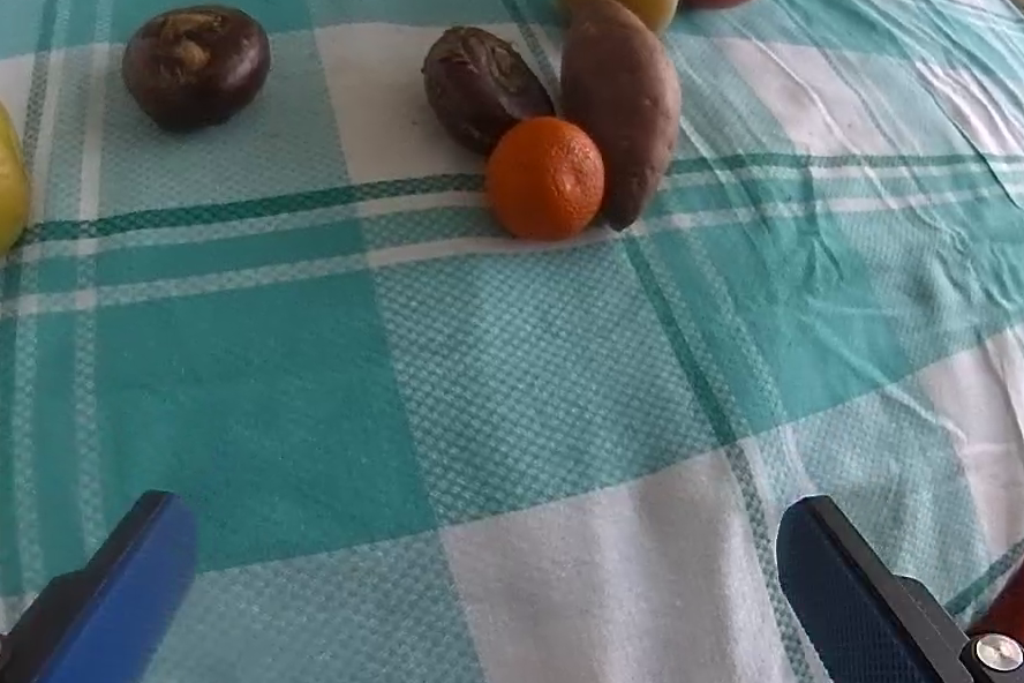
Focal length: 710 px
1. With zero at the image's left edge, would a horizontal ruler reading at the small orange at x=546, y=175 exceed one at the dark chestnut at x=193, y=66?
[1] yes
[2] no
1
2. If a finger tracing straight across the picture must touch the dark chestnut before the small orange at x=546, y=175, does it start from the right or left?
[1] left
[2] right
1
